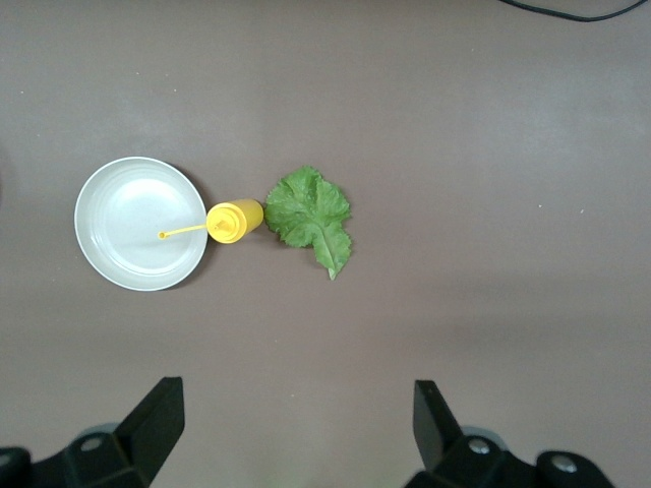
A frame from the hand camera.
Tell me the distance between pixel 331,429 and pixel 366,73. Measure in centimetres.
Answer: Approximately 56.2 cm
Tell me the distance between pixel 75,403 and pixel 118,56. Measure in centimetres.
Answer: Approximately 55.4 cm
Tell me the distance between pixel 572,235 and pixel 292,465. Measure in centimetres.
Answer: Approximately 58.4 cm
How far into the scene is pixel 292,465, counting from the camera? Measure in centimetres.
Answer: Approximately 66.0 cm
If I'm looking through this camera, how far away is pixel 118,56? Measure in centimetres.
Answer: Approximately 56.5 cm
